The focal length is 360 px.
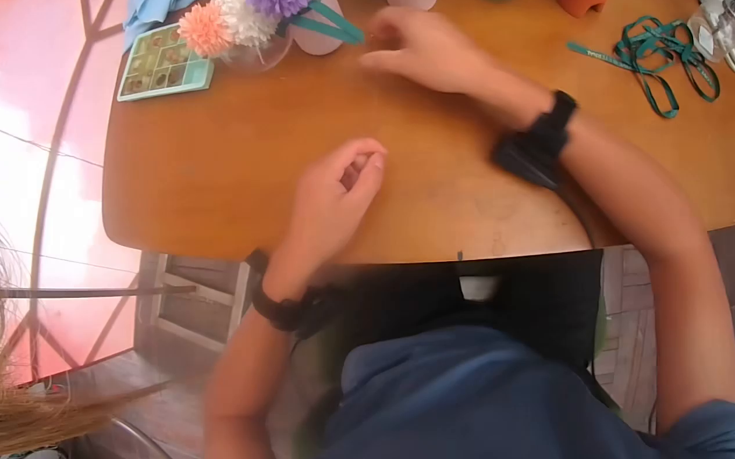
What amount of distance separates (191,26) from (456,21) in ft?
0.999

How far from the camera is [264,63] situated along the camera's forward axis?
392 millimetres

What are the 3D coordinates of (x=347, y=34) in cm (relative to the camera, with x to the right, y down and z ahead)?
(-1.6, -17.9, 29.6)

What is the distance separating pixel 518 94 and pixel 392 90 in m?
0.159

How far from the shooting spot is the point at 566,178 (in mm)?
295

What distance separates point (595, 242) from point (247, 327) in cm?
37.3

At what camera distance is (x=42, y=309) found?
2.405ft

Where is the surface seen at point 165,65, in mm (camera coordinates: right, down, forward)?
(-289, -232, 417)

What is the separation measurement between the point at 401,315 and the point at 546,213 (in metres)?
0.359

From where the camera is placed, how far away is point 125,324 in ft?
4.110

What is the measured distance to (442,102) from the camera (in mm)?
368

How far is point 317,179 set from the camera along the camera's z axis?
1.033 ft

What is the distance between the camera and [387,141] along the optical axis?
0.384 meters

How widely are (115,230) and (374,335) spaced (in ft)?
1.556

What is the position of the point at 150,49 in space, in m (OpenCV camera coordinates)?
(-0.327, -0.270, 0.421)

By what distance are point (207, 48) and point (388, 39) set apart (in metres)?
0.197

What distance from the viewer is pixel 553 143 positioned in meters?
0.271

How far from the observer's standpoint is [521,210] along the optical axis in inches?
13.43
